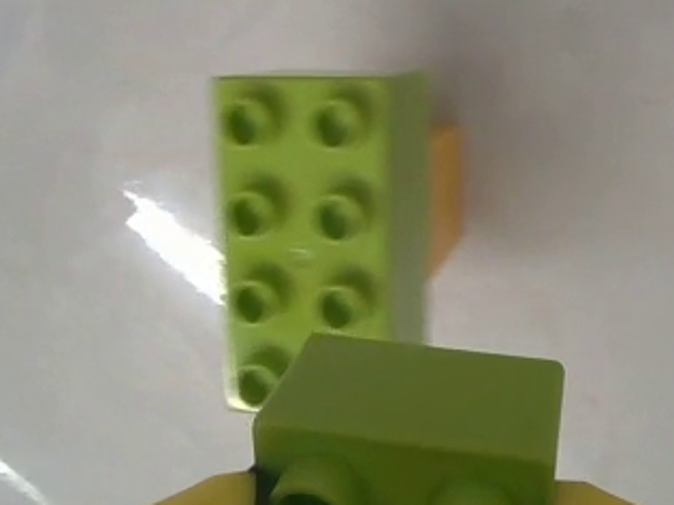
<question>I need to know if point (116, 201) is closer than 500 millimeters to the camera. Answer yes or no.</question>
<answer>Yes.</answer>
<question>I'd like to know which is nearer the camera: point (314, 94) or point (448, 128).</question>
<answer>point (314, 94)</answer>
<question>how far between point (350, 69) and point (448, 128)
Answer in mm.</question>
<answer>30</answer>
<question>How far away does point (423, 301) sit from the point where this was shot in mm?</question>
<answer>179</answer>
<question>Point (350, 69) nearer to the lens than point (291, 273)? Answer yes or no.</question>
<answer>No.</answer>
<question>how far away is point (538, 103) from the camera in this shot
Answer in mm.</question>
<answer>205</answer>
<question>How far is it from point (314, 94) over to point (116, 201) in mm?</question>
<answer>123</answer>
